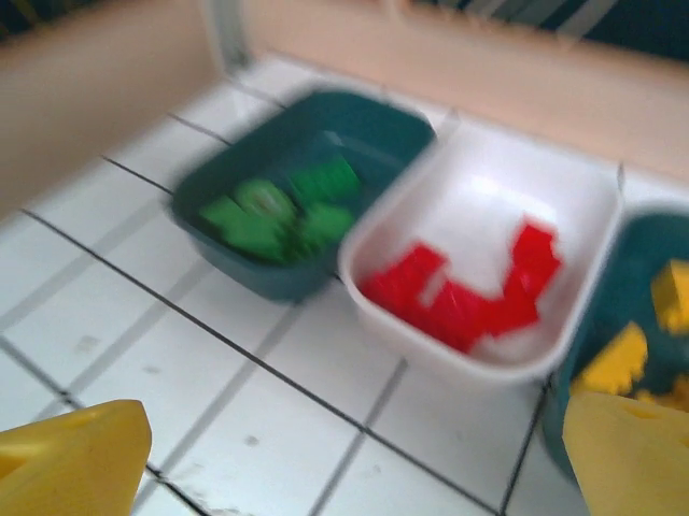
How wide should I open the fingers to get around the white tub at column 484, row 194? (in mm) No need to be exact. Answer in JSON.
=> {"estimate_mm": 164}
